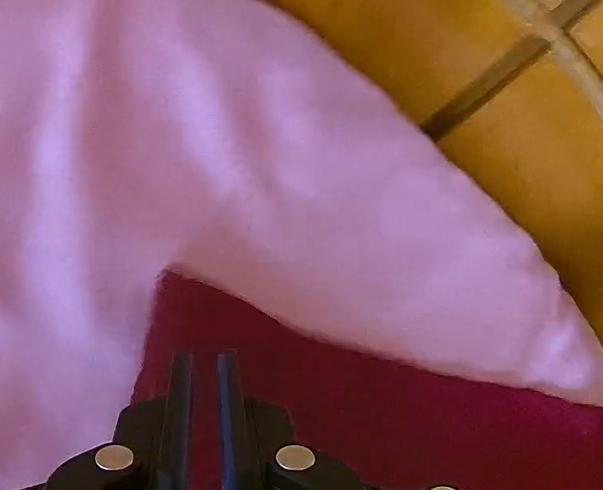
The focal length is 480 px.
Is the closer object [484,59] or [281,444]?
[281,444]

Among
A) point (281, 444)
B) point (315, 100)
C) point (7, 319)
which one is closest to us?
point (281, 444)

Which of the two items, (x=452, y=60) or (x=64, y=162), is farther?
(x=452, y=60)

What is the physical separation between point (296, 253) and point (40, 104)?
0.142 meters

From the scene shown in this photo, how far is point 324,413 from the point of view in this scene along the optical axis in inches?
8.33

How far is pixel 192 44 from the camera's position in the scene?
0.254 meters

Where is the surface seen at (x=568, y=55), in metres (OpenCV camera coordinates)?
(0.207, -0.138, 0.305)

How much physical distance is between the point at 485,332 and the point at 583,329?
0.481 feet

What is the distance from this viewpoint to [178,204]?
0.214 meters

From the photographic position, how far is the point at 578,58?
30.2 cm

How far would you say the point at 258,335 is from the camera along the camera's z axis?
21.1 centimetres

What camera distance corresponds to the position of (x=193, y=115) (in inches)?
9.27

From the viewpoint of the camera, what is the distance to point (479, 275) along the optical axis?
1.009ft

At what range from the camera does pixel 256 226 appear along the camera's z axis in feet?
0.761

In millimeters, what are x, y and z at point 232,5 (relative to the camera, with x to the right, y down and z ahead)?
(-39, -157, 286)

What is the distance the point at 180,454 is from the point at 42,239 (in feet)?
0.426

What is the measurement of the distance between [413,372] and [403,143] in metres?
0.151

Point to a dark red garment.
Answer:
(427, 427)
